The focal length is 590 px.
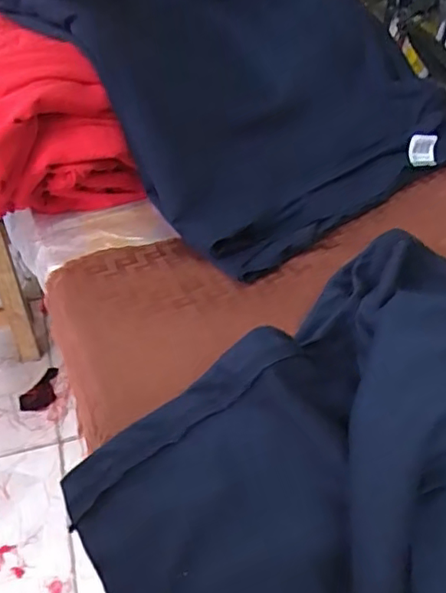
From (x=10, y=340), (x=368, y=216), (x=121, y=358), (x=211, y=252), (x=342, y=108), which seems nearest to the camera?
(x=121, y=358)

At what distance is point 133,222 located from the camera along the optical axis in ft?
1.865

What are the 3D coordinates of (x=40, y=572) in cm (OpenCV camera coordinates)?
(-29.9, 45.4, 98.6)

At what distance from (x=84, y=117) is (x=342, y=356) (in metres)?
0.300

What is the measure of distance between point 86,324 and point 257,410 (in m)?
0.165

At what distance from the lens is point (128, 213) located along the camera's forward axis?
57.3cm

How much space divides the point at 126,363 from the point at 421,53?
1.698 ft

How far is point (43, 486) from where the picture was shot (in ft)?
3.602

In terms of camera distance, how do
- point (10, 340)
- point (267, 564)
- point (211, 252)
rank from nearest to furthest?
point (267, 564)
point (211, 252)
point (10, 340)

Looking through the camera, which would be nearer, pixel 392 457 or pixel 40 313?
pixel 392 457

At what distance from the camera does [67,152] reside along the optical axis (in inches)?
19.93

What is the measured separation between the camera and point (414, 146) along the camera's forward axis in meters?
0.577

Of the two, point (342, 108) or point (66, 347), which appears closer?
point (66, 347)

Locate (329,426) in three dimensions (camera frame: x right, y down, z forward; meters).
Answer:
(0.062, 0.075, 0.346)

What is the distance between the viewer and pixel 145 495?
1.114 feet

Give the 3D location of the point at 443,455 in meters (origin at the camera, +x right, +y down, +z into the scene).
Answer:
(0.118, 0.085, 0.323)

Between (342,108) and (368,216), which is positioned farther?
(342,108)

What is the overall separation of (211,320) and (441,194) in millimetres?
265

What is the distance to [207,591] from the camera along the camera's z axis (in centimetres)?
30.1

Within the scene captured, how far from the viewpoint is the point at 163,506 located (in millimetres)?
333

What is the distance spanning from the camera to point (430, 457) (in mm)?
321

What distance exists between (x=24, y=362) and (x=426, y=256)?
3.486 ft

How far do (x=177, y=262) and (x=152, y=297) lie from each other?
1.84 inches
